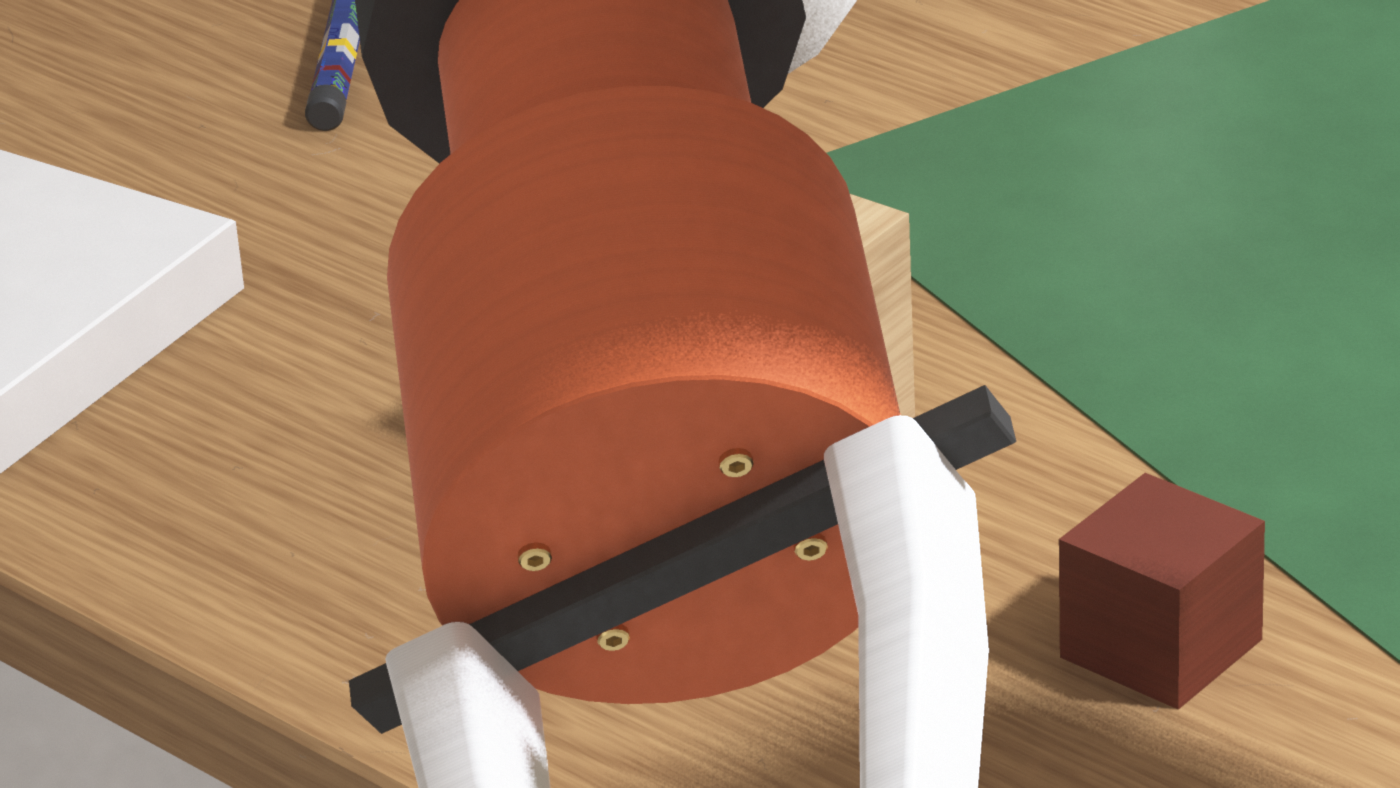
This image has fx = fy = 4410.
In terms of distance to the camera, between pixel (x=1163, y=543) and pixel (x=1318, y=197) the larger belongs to pixel (x=1318, y=197).
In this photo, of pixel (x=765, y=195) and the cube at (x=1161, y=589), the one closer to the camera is pixel (x=765, y=195).
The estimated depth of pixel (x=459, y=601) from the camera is 65 centimeters.
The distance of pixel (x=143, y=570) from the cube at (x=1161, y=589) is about 25 centimeters.
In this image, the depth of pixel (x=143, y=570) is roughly 105 centimeters.
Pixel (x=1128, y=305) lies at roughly 113 centimeters from the camera.
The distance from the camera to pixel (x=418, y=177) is 120 centimeters.
